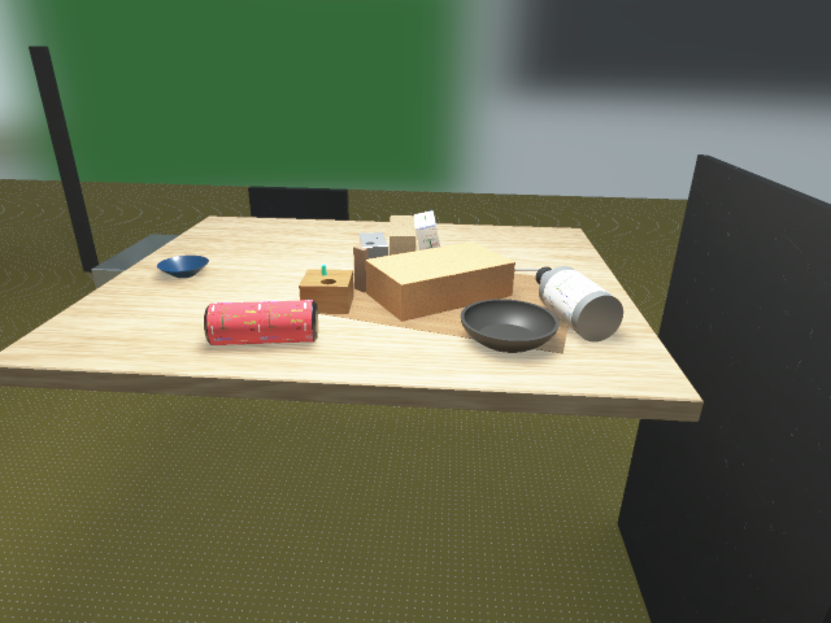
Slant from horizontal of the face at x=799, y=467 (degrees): 90
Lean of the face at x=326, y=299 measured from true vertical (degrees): 0
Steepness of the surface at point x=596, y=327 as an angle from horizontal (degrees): 90
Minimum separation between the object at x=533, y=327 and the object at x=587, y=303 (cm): 1.4
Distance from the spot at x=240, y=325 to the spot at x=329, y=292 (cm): 14.4
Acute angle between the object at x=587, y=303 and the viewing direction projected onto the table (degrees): 15
